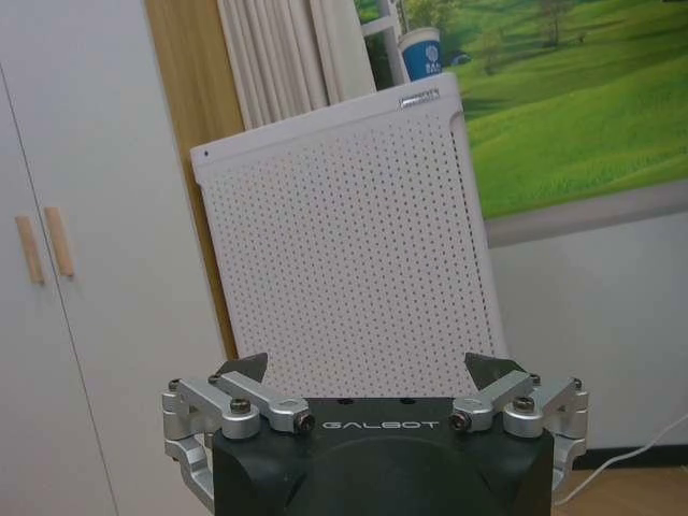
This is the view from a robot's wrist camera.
What's the camera's distance to the surface at (540, 148)?
Answer:
The surface at (540, 148) sits about 1150mm away.
What's the camera's distance to the surface at (167, 100)?
Answer:
The depth is 879mm.
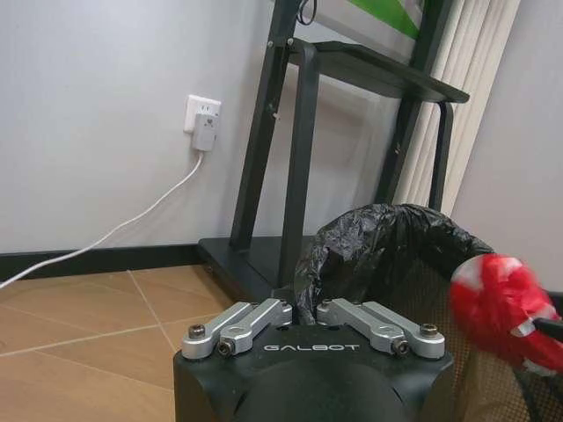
What's the camera's distance to the surface at (150, 238)?
Answer:
The surface at (150, 238) sits about 850mm away.
What's the camera's distance to the surface at (523, 123)?
Answer:
The depth is 1237mm.
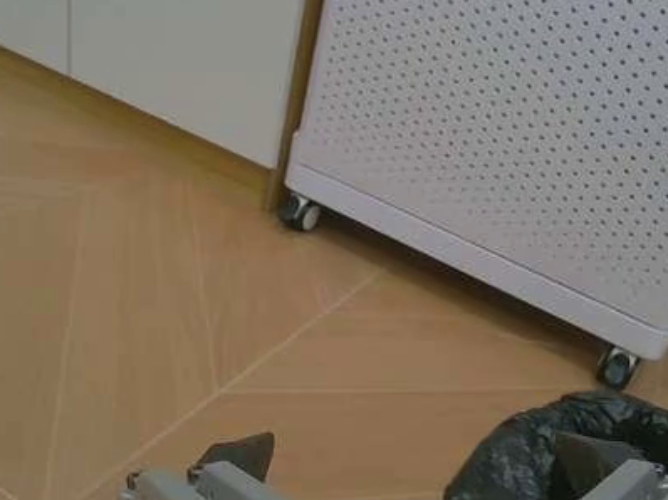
What's the camera's distance to the surface at (66, 32)?
Answer:
The surface at (66, 32) sits about 1069mm away.
What's the camera's distance to the surface at (5, 380)?
Answer:
The depth is 613mm.
